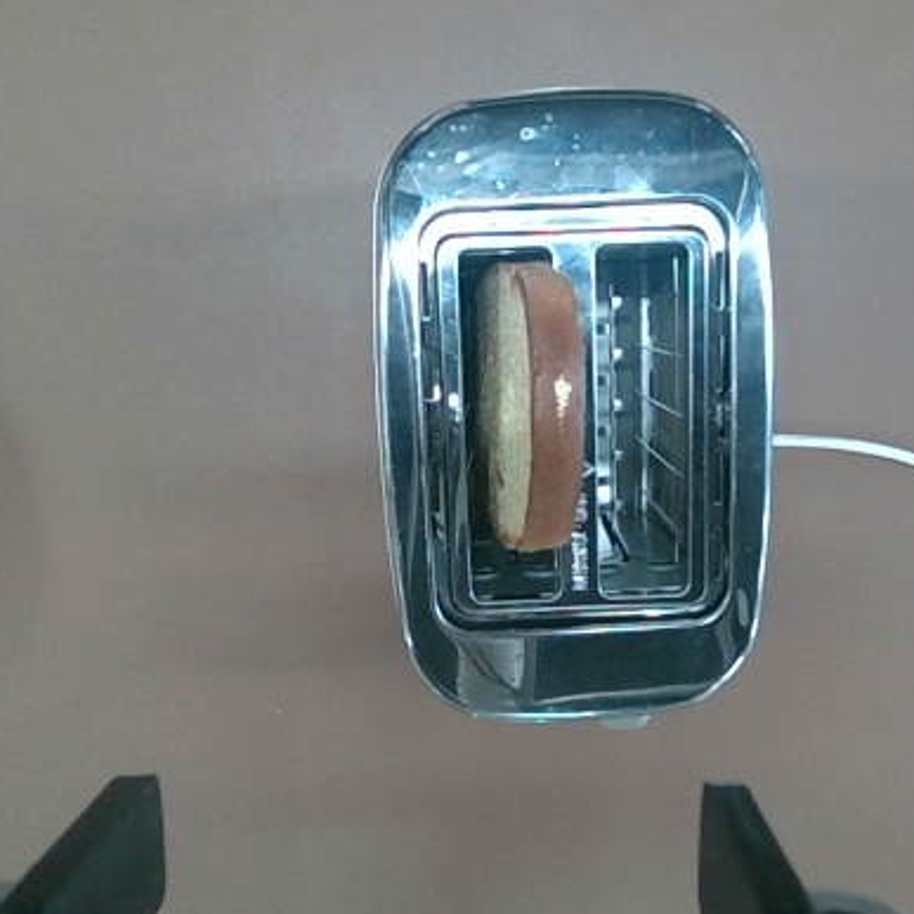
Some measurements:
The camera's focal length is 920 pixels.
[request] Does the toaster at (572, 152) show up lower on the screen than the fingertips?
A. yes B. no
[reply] B. no
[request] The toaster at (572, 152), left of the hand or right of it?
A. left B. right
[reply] B. right
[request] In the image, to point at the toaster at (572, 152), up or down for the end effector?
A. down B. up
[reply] B. up
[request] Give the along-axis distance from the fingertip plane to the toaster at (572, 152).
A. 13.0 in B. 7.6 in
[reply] B. 7.6 in
